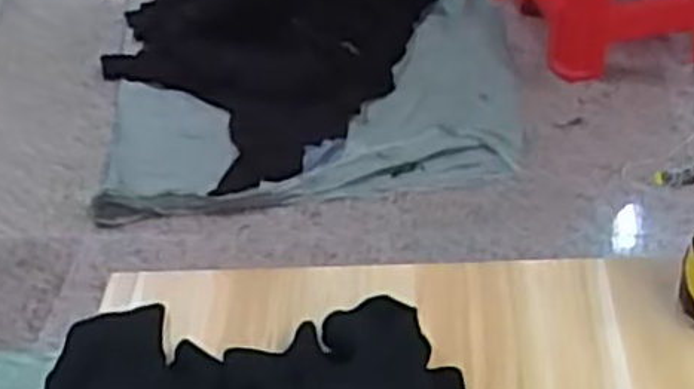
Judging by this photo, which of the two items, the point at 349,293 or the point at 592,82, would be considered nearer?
the point at 349,293

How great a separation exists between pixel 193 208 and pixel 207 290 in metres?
1.210

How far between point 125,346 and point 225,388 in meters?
0.106

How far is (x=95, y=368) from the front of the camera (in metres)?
0.745

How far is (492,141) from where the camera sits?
6.793ft

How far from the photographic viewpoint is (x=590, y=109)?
7.052ft

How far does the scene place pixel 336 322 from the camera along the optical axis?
2.401 feet

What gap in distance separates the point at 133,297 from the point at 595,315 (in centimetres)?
36.8

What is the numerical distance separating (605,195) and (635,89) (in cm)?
38.8

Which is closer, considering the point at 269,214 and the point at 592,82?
the point at 269,214

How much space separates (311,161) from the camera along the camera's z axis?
2.059m

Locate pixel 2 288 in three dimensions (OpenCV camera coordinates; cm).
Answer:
(-67.8, 18.6, 193.4)

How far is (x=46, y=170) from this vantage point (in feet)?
7.169

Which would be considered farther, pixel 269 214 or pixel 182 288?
pixel 269 214

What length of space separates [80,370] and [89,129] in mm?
1563

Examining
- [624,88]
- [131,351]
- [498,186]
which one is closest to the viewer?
[131,351]

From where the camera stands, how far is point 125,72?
248.6cm

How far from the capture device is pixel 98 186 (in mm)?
2104

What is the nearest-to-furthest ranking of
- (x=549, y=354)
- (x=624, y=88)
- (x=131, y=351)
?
(x=549, y=354) < (x=131, y=351) < (x=624, y=88)

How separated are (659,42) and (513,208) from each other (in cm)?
65.7

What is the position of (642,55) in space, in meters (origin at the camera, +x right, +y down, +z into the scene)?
(0.706, -0.332, 2.259)

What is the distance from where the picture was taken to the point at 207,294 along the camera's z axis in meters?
0.783

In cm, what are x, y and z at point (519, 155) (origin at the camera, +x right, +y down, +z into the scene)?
(36.4, -8.3, 200.9)
